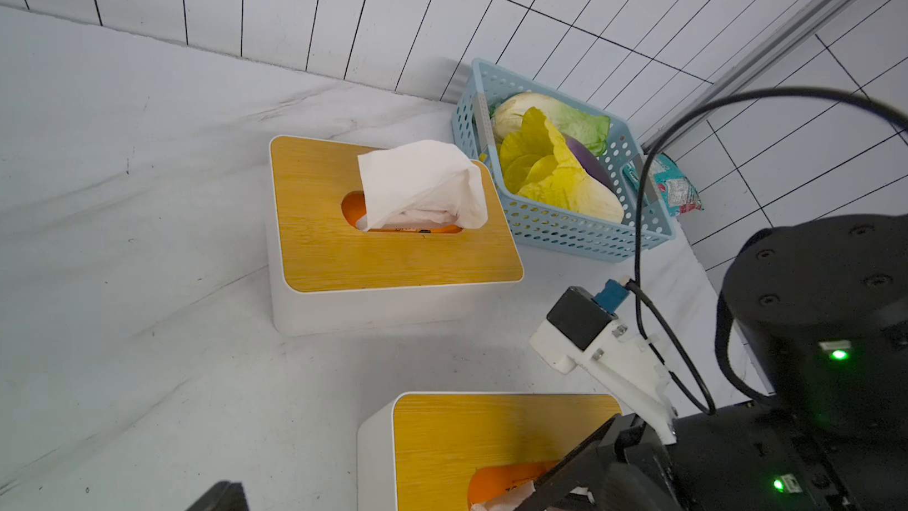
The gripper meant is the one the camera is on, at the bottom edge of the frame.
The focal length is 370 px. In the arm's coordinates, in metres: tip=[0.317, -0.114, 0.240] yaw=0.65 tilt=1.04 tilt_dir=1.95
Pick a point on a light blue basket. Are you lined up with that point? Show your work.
Light blue basket: pixel (547, 227)
Going straight down, the gripper lands at: (277, 502)
Gap right in the picture ≈ 0.266 m
Gap up in the picture ≈ 0.272 m
Picture right, in the arm's axes = (cos(yaw), sin(yaw)) = (cos(0.65), sin(0.65)) = (0.796, 0.605)
Picture up, in the arm's axes = (-sin(yaw), cos(yaw)) = (-0.605, 0.796)
Move = gap right × picture right + gap up × picture up = 0.266 × (0.796, 0.605) + 0.272 × (-0.605, 0.796) = (0.047, 0.377) m
Target = tip + move = (0.317, -0.114) + (0.047, 0.377) = (0.364, 0.263) m
Length of the move = √(0.047² + 0.377²) = 0.380 m
Lined up (within 0.02 m)? 0.380 ≥ 0.02, so no
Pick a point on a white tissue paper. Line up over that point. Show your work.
White tissue paper: pixel (420, 178)
Going straight down, the gripper lands at: (277, 502)
Gap right in the picture ≈ 0.047 m
Gap up in the picture ≈ 0.183 m
Picture right, in the arm's axes = (cos(yaw), sin(yaw)) = (cos(0.65), sin(0.65)) = (0.796, 0.605)
Picture up, in the arm's axes = (-sin(yaw), cos(yaw)) = (-0.605, 0.796)
Move = gap right × picture right + gap up × picture up = 0.047 × (0.796, 0.605) + 0.183 × (-0.605, 0.796) = (-0.073, 0.174) m
Target = tip + move = (0.317, -0.114) + (-0.073, 0.174) = (0.244, 0.060) m
Length of the move = √((-0.073)² + 0.174²) = 0.189 m
Lined up before the move (within 0.02 m)? 0.189 ≥ 0.02, so no
